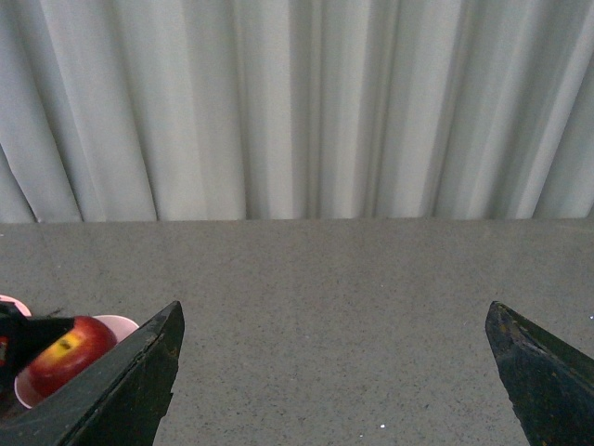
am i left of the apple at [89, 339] No
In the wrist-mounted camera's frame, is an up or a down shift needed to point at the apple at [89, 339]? Down
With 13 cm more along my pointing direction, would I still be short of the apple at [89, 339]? Yes
